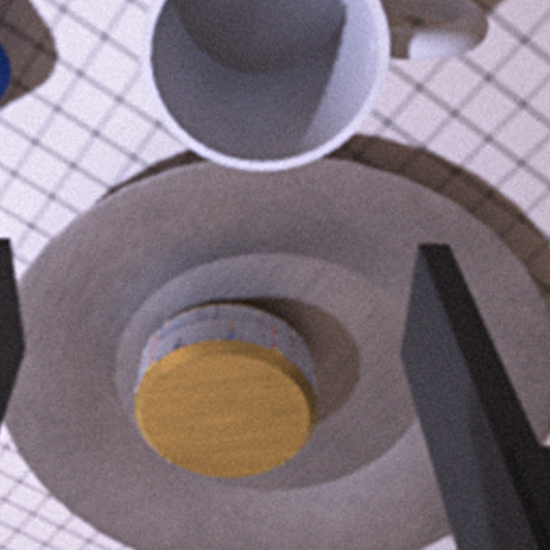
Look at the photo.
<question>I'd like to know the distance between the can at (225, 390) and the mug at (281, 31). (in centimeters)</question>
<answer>around 15.9 cm</answer>
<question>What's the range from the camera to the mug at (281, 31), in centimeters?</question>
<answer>around 31.0 cm</answer>
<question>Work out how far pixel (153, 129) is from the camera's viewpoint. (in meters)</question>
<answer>around 0.336 m</answer>
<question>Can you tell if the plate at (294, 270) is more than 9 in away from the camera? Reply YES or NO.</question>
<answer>YES</answer>
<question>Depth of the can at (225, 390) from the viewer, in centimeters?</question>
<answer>around 36.7 cm</answer>
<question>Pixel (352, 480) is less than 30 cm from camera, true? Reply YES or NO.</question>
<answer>NO</answer>
